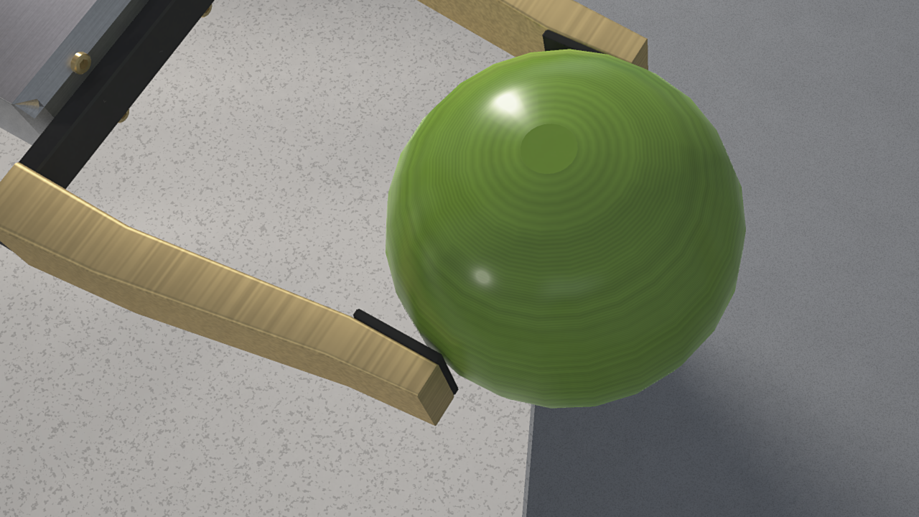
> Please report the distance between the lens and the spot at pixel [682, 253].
Approximately 20.6 centimetres
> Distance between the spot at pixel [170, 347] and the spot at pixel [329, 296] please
Approximately 8.3 centimetres
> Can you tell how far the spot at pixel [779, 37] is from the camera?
Approximately 158.6 centimetres
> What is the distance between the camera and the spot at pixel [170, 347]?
Approximately 59.0 centimetres
